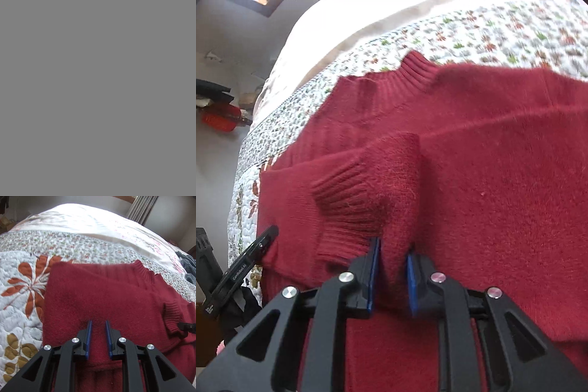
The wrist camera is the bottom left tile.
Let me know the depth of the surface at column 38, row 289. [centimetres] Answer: 13.2 cm.
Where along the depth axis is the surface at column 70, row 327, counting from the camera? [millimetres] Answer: 106 mm.
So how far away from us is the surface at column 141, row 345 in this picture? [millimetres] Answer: 115 mm.
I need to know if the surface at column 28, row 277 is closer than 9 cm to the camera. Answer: No.
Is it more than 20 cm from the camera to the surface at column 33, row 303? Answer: No.
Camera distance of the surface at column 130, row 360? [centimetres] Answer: 5.1 cm.
